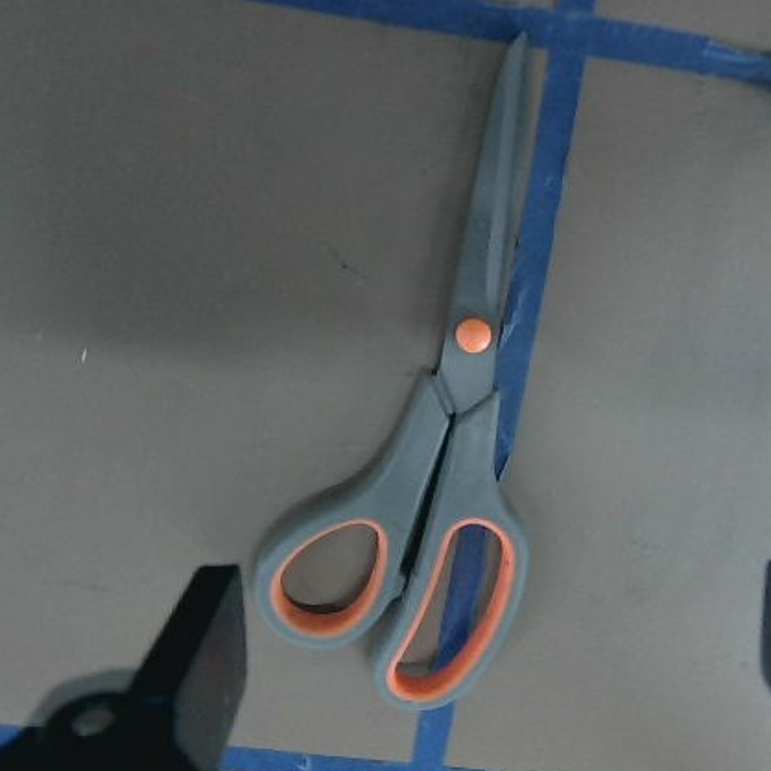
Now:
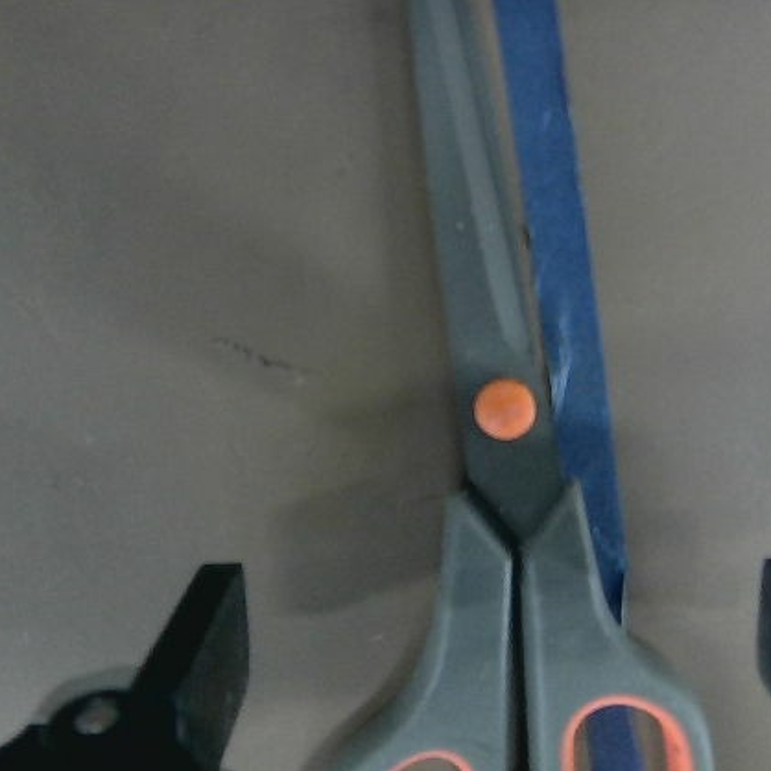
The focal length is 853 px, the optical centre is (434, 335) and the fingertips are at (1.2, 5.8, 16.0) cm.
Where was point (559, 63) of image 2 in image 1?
[566, 152]
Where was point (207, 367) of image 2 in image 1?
[309, 258]
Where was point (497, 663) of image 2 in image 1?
[420, 481]
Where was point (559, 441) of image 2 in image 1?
[497, 364]
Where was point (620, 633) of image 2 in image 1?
[496, 485]
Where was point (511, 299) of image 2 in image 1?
[496, 275]
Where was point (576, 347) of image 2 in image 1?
[523, 314]
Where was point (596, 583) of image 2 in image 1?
[491, 452]
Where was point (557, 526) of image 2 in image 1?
[480, 413]
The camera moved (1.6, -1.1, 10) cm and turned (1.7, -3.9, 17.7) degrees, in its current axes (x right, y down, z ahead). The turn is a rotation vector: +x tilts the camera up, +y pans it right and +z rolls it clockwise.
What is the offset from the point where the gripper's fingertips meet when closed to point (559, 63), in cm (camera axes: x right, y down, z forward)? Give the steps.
In image 1: (566, 152)
Lens distortion: small
With the camera's turn undone = (566, 152) rotated by (-1.7, 3.9, -17.7) degrees = (566, 136)
Parallax in y = 136 - 63 = 73 px
Pixels from centre = 136 - 335 = -199 px
Depth = (focal length · move down - pixels from centre · move ahead) / parallax = (853 · (-1.1) - (-199) · 10) / 73 = (-938.3 - (-1990)) / 73 = 1051.7 / 73 = 14.4 cm
Right of the camera = (x - centre x) · depth / focal length = (559 - 434) · 14.4 / 853 = 2.1 cm
Down from the camera = (y - centre y) · depth / focal length = (63 - 335) · 14.4 / 853 = -4.6 cm
From the fingertips = (right, down, depth) - fingertips = (2.1, -4.6, 14.4) - (1.2, 5.8, 16.0) = (0.9, -10.4, -1.6) cm
Between the fingers? no
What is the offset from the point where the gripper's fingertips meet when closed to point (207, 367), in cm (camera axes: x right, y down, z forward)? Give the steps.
In image 1: (309, 258)
Lens distortion: small
With the camera's turn undone = (309, 258) rotated by (-1.7, 3.9, -17.7) degrees = (354, 316)
Parallax in x = 354 - 207 = 147 px
Pixels from centre = 354 - 434 = -80 px
Depth = (focal length · move right - pixels from centre · move ahead) / parallax = (853 · 1.6 - (-80) · 10) / 147 = (1364.8 - (-800)) / 147 = 2164.8 / 147 = 14.7 cm
Right of the camera = (x - centre x) · depth / focal length = (207 - 434) · 14.7 / 853 = -3.9 cm
Down from the camera = (y - centre y) · depth / focal length = (367 - 335) · 14.7 / 853 = 0.6 cm
From the fingertips = (right, down, depth) - fingertips = (-3.9, 0.6, 14.7) - (1.2, 5.8, 16.0) = (-5.1, -5.2, -1.3) cm
Between the fingers? no
